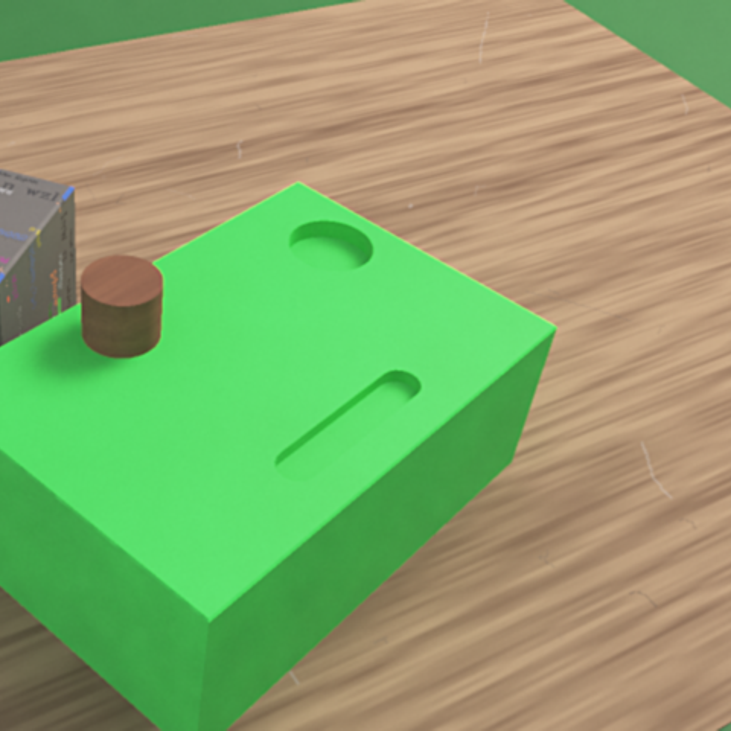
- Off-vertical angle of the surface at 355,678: 90 degrees
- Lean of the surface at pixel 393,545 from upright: 0 degrees
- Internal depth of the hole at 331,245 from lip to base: 6 mm
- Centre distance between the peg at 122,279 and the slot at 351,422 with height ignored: 61 mm
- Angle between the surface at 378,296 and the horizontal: 0 degrees
